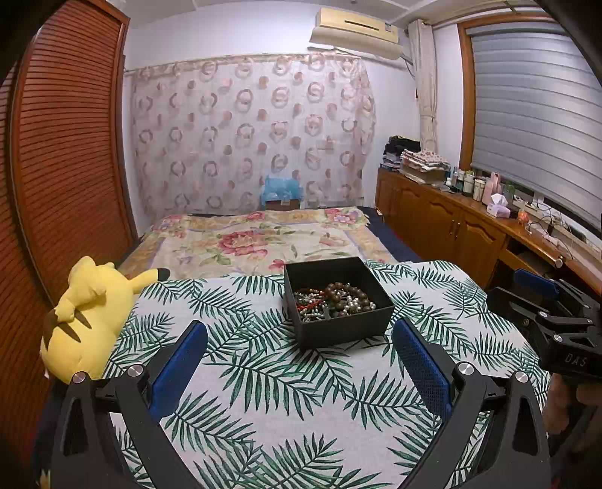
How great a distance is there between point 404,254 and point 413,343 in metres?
1.11

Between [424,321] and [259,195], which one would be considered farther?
[259,195]

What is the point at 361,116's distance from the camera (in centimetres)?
186.0

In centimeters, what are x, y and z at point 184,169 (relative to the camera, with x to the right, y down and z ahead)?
(-106.6, -79.0, 182.2)

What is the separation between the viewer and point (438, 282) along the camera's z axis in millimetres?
413

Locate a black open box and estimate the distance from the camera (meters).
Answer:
[341, 331], 0.280 meters

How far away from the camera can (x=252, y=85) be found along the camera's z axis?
5.215 ft

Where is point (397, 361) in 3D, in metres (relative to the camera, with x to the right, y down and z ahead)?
(0.128, 0.140, 0.266)

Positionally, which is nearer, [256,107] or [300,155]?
[256,107]

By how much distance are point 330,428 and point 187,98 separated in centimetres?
229.0

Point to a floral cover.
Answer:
[256,241]

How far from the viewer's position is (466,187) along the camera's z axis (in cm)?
141.4

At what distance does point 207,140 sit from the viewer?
68.74 inches

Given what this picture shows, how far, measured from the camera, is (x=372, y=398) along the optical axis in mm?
224

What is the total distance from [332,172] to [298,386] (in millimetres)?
2109

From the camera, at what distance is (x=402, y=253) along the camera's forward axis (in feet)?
3.63

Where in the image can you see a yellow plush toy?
(87, 320)

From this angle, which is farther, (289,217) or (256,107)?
(256,107)

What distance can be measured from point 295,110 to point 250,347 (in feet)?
6.77

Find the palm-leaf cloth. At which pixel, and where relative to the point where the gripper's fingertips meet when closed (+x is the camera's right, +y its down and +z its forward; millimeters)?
(263, 395), offset (-42, 124, 98)

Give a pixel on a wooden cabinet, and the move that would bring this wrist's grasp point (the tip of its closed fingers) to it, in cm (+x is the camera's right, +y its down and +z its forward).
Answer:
[452, 218], offset (101.2, -28.6, 116.8)

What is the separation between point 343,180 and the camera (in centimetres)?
214.1
